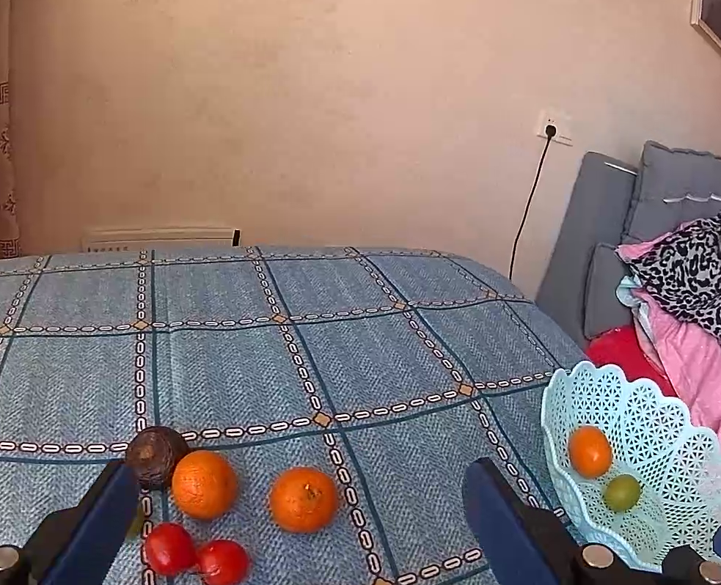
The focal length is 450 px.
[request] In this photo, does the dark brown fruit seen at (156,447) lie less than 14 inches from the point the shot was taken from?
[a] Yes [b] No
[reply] a
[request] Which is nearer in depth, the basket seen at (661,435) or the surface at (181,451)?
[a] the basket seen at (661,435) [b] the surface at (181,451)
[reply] b
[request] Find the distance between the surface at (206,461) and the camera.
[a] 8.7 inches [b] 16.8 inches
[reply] a
